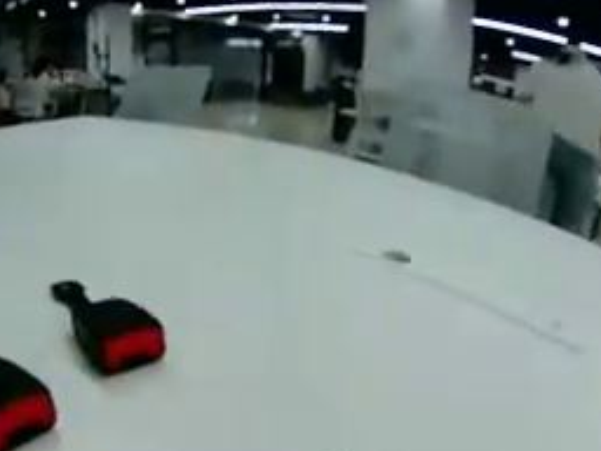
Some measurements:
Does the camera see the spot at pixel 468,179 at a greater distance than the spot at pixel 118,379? Yep
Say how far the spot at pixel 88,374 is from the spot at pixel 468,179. 115 cm
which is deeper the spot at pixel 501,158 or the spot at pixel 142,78 The spot at pixel 142,78
